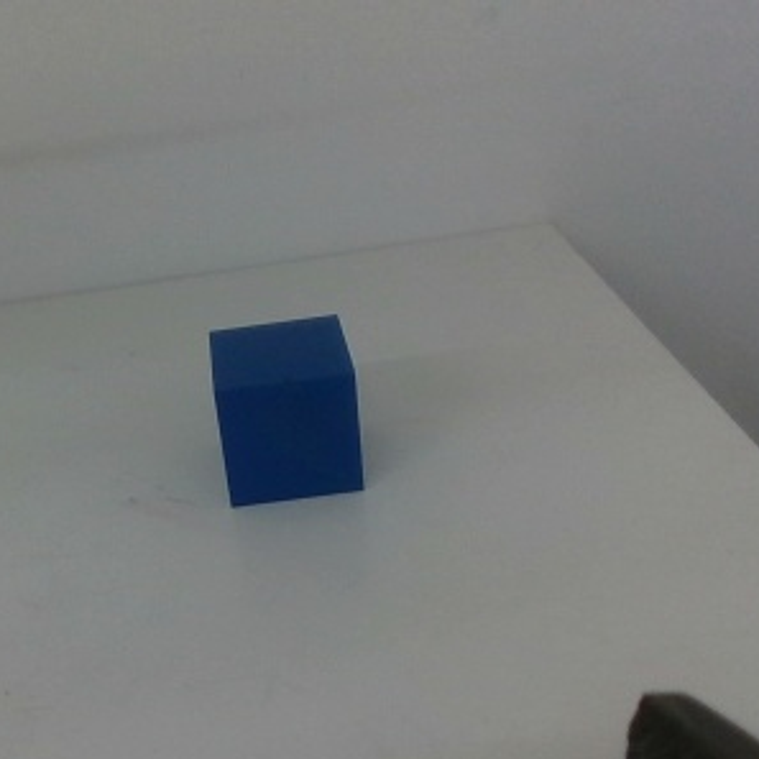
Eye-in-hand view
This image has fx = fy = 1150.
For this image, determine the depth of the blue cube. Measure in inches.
16.2
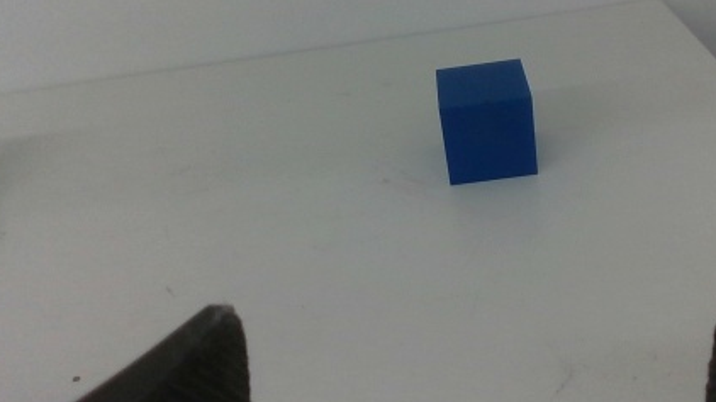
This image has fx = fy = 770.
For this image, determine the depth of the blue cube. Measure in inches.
16.0
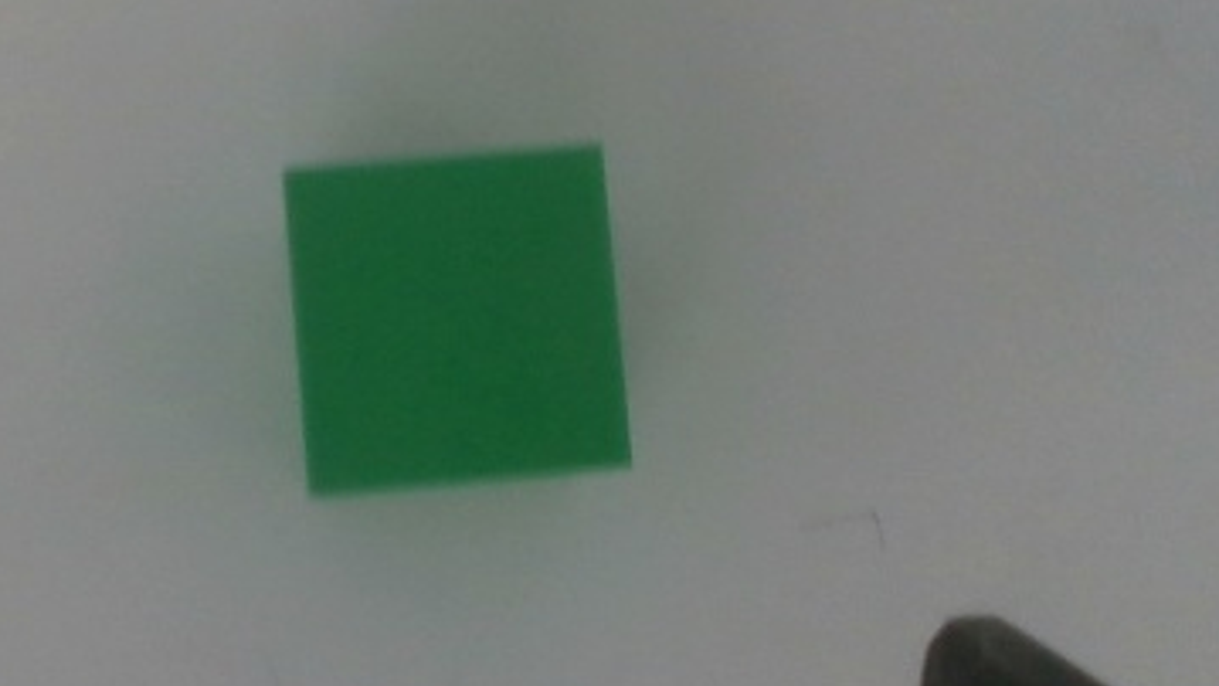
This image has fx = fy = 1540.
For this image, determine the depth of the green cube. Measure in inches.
8.8
